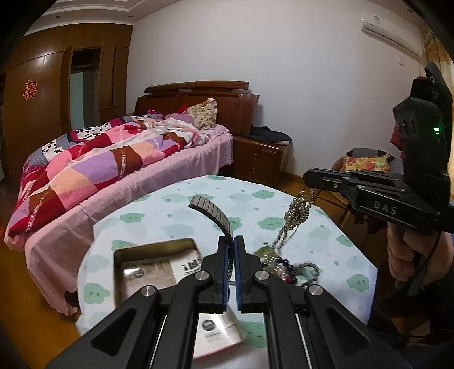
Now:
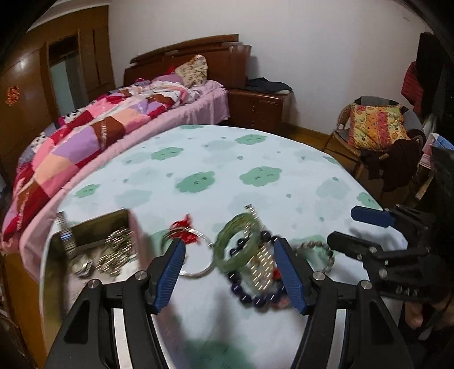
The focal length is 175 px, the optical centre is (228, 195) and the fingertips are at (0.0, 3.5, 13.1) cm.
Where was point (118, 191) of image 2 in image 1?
[164, 223]
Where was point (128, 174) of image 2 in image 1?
[170, 211]
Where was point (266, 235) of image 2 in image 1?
[279, 259]
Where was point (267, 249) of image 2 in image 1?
[282, 267]
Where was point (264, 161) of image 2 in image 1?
[273, 212]
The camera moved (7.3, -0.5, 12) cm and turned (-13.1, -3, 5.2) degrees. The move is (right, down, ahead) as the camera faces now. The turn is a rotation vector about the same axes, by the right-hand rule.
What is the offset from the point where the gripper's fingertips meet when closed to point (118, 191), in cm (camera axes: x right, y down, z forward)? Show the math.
In image 1: (164, 223)
Lens distortion: too large to triangulate
Estimated depth: about 26.6 cm
Right of the camera: about -19.6 cm
Down from the camera: about -0.7 cm
Offset = (right, down, depth) - fingertips = (-19.6, -0.7, 26.6) - (0.0, 3.5, 13.1) = (-19.6, -4.2, 13.5) cm
If I closed now, would that point be between the fingertips? no
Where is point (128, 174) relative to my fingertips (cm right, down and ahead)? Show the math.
In image 1: (170, 211)
Lens distortion: too large to triangulate
Estimated depth: about 29.6 cm
Right of the camera: about -19.4 cm
Down from the camera: about -4.0 cm
Offset = (right, down, depth) - fingertips = (-19.4, -4.0, 29.6) - (0.0, 3.5, 13.1) = (-19.4, -7.5, 16.5) cm
If I closed now, would that point be between the fingertips? no
